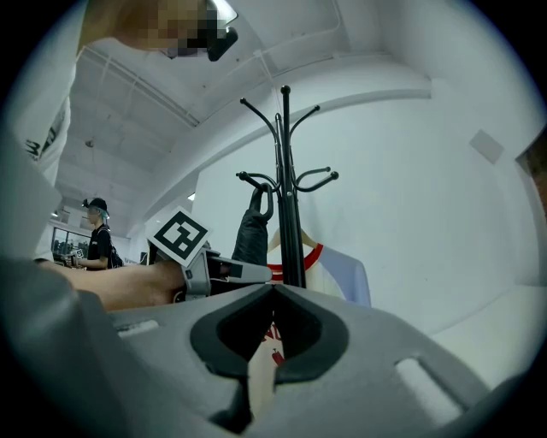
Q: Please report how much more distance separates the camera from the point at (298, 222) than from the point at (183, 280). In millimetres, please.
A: 186
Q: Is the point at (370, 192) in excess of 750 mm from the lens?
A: no
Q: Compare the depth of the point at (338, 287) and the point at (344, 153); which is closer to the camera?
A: point at (338, 287)
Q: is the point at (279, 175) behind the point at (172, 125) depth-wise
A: no
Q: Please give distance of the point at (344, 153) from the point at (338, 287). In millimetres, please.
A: 682
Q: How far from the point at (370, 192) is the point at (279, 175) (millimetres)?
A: 474
